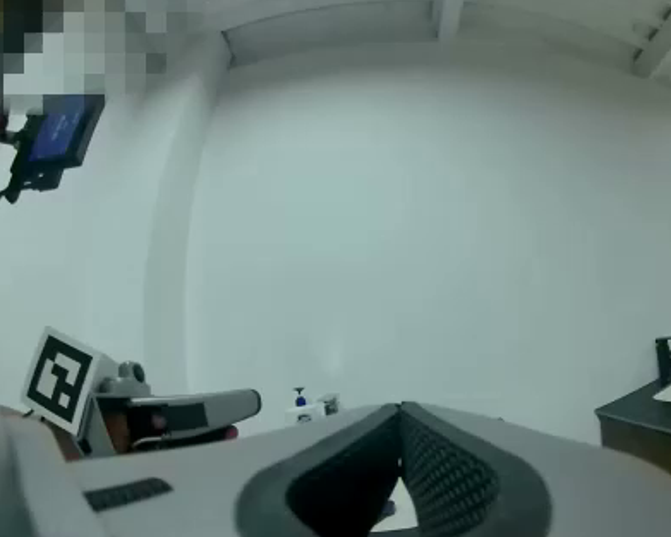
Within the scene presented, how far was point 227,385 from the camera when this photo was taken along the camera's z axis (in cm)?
88.5

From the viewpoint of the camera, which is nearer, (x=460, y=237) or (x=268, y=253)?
(x=460, y=237)

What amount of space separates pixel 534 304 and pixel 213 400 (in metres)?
0.954

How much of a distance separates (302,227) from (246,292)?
31.7 cm

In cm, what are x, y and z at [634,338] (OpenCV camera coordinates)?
(115.8, 27.7, 57.9)

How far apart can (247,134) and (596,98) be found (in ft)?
6.601

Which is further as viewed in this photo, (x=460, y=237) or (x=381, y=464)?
(x=460, y=237)

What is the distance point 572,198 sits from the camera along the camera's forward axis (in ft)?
2.612

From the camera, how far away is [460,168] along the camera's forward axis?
0.933m

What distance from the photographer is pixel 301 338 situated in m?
0.872

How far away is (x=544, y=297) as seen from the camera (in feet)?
2.377

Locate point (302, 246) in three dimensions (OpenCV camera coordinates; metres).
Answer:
(-0.120, -0.082, 0.966)

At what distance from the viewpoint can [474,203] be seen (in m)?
0.880

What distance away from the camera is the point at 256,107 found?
1.256 meters

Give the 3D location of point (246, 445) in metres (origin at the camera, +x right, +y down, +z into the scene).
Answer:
(-0.029, 0.053, 0.070)

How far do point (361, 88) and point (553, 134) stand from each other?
0.985 metres

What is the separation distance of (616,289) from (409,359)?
911mm

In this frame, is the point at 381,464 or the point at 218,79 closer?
the point at 381,464

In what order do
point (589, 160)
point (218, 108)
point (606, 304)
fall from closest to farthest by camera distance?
point (606, 304)
point (589, 160)
point (218, 108)

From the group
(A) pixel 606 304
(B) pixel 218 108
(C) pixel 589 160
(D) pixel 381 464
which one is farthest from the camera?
(B) pixel 218 108

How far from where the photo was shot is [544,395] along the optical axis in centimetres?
63.4

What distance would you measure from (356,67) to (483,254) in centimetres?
120.7

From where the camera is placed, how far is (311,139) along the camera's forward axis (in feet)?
3.643
